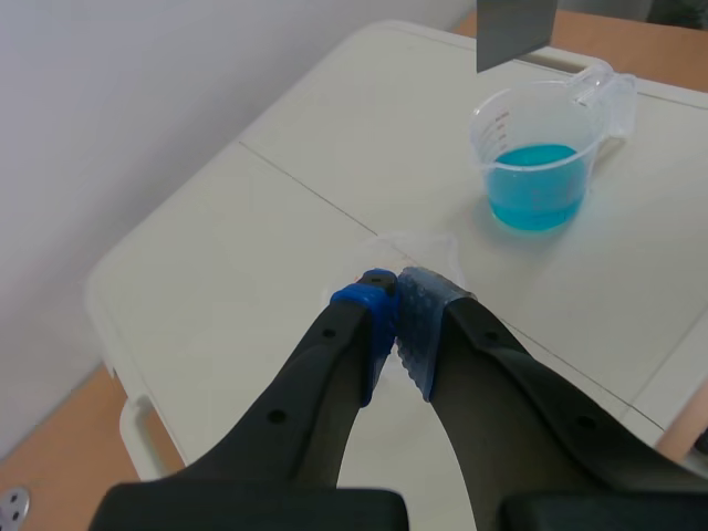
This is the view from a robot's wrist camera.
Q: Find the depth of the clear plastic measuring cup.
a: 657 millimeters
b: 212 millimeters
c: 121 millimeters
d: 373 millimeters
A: d
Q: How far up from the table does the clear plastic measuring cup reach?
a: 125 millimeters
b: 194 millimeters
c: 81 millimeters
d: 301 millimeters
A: c
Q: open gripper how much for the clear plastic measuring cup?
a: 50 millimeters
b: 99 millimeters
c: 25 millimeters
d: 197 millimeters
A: b
